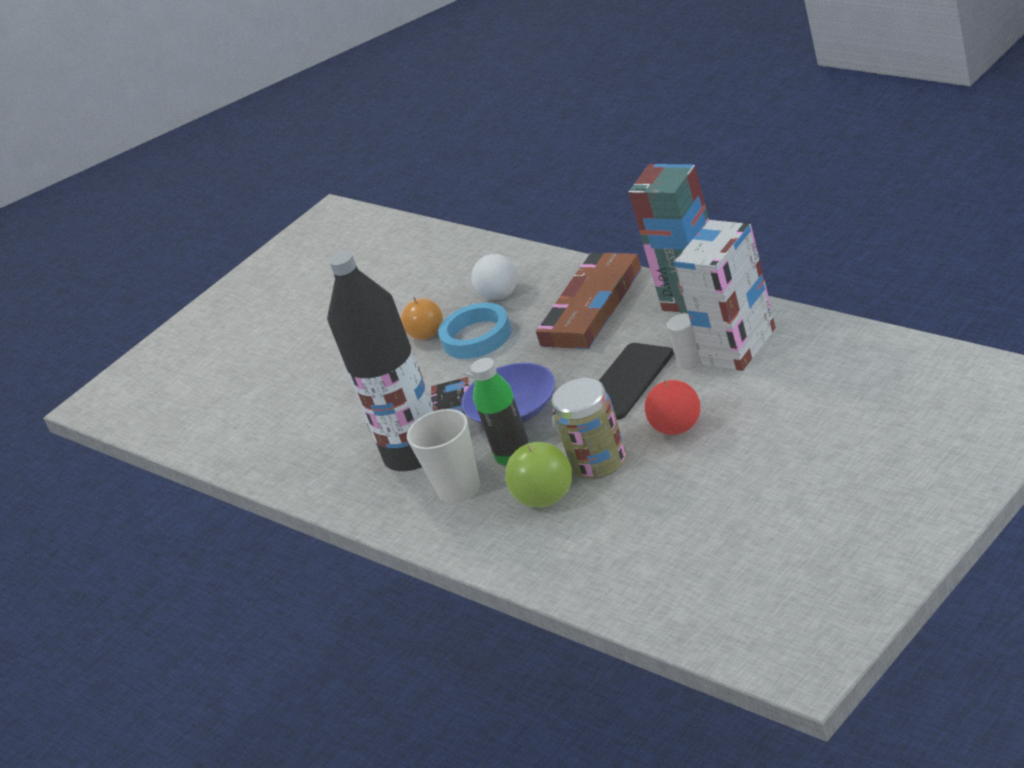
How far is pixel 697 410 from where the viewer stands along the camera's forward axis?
255.9 cm

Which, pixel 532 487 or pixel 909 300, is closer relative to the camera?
pixel 532 487

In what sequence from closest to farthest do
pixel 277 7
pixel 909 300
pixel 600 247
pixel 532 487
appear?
pixel 532 487 → pixel 909 300 → pixel 600 247 → pixel 277 7

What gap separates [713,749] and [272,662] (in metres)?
0.829

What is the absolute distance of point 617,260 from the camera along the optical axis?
2901mm

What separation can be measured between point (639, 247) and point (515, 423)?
1.645m

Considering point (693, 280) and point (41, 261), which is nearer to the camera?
point (693, 280)

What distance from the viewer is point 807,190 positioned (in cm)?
419.0

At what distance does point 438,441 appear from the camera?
260.9 cm

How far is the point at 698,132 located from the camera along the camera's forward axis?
4.507 m

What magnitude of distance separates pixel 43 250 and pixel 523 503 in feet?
8.847

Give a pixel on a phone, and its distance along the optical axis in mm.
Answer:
[633,374], 2701 mm

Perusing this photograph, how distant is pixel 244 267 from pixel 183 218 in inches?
65.49

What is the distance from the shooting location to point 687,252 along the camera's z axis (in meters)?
2.604

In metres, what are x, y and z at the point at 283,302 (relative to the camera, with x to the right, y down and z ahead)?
(-0.349, -0.124, 3.118)

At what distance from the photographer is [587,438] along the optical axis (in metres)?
2.513

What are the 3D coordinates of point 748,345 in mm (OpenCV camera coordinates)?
(308, -50, 2656)

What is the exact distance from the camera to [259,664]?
3457mm

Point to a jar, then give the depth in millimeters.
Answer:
(588, 428), 2505 millimeters
